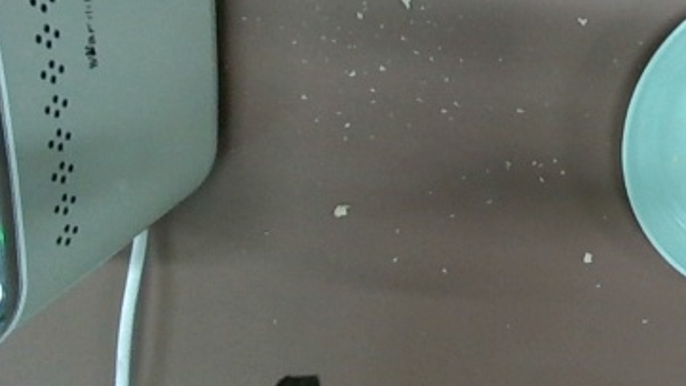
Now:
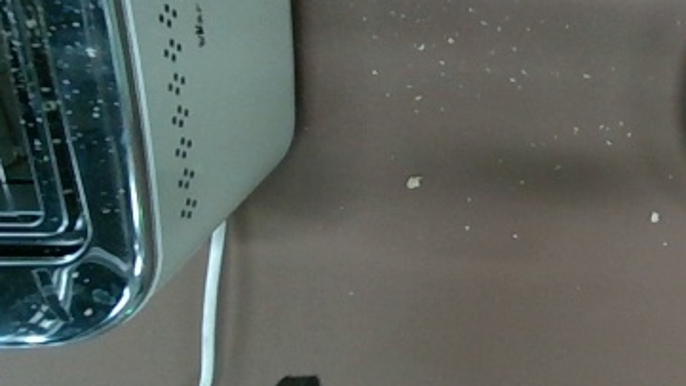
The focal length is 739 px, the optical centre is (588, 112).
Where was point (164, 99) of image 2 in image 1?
[38, 122]
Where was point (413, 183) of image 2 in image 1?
[340, 211]
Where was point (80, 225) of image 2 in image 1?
out of view
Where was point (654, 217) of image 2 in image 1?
[587, 258]
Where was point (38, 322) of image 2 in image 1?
out of view
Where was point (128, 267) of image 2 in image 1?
out of view
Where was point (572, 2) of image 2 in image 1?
[507, 35]
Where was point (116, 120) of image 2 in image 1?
out of view
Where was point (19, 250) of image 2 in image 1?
out of view
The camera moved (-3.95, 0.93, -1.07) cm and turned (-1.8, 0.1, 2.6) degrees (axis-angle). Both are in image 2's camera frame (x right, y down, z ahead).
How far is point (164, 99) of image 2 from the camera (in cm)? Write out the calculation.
Same point in image 1: (38, 122)
Lens distortion: small
Without the rotation = (38, 122) rotated by (1.8, -0.1, -2.6) degrees = (37, 124)
Shift in x = 37 − 164 = -127 px
Pixels from centre = 37 − 588 = -551 px
Depth = (focal length × move right − pixels from centre × move ahead) ÷ shift = (739 × (-3.95) − (-551) × (-1.07)) ÷ (-127) = (-2919.05 − 589.57) ÷ (-127) = -3508.62 ÷ (-127) = 27.6 cm
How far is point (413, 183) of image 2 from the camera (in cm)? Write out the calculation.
Same point in image 1: (340, 211)
Lens distortion: small
Without the rotation = (340, 211) rotated by (1.8, -0.1, -2.6) degrees = (344, 199)
Shift in x = 344 − 413 = -69 px
Pixels from centre = 344 − 588 = -244 px
Depth = (focal length × move right − pixels from centre × move ahead) ÷ shift = (739 × (-3.95) − (-244) × (-1.07)) ÷ (-69) = (-2919.05 − 261.08) ÷ (-69) = -3180.13 ÷ (-69) = 46.1 cm
